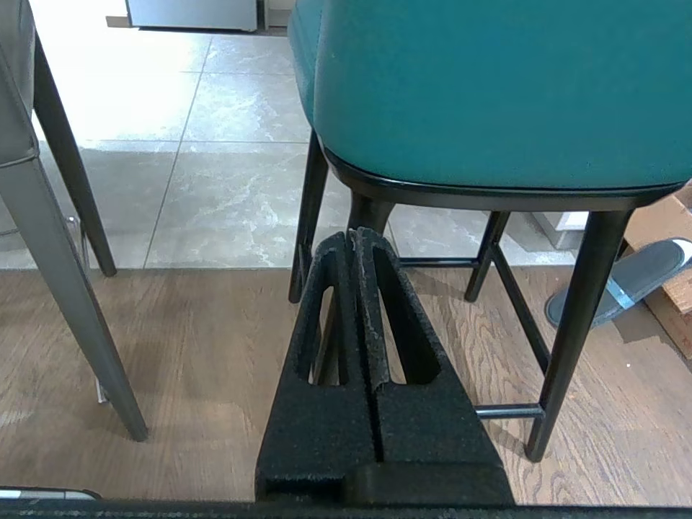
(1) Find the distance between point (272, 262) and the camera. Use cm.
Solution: 109 cm.
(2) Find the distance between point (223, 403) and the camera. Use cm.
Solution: 82 cm.
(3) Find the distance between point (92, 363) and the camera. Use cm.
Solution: 59 cm.
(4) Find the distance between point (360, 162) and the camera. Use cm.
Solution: 39 cm.
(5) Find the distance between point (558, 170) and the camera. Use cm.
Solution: 38 cm.
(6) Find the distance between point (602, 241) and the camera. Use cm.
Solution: 53 cm.
